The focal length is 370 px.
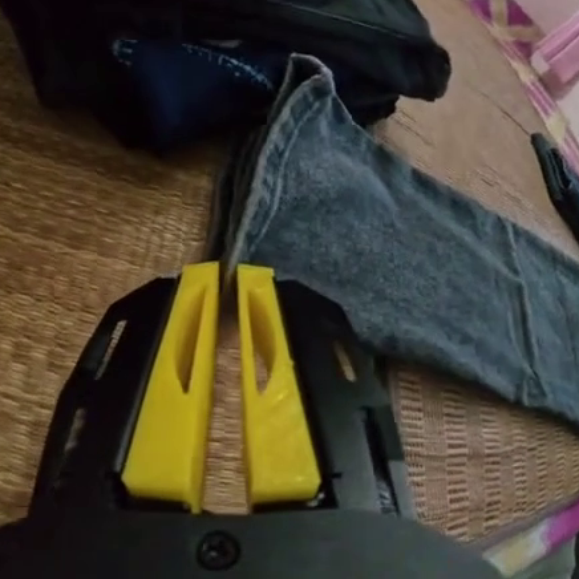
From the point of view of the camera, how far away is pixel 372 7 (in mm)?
256

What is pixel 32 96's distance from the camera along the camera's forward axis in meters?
0.170

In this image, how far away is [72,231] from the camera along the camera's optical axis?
0.536 feet

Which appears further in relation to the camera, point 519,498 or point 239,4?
point 519,498

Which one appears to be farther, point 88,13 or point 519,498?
point 519,498

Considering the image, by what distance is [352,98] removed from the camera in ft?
0.980

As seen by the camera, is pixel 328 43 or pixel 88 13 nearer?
pixel 88 13

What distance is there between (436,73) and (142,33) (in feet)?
0.976

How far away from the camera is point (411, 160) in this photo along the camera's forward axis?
0.418 m

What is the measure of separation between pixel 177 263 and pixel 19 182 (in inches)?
3.76

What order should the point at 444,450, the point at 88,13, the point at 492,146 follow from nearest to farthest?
the point at 88,13 < the point at 444,450 < the point at 492,146

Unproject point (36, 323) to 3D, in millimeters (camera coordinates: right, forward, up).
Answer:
(-112, 142, -17)

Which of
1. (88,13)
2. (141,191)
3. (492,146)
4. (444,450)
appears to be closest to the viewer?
(88,13)

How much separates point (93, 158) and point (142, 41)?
2.75 inches

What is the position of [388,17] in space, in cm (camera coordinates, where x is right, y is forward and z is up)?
(9.3, 26.5, 22.7)

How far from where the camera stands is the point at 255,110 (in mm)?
221

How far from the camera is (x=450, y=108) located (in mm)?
572

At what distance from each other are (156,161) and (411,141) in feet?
1.142

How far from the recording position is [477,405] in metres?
0.341

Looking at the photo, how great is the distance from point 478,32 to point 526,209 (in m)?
1.004

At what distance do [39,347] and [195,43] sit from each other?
0.575ft

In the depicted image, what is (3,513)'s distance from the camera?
0.355 ft

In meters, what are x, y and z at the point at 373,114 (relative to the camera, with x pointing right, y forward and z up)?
(0.091, 0.357, 0.176)
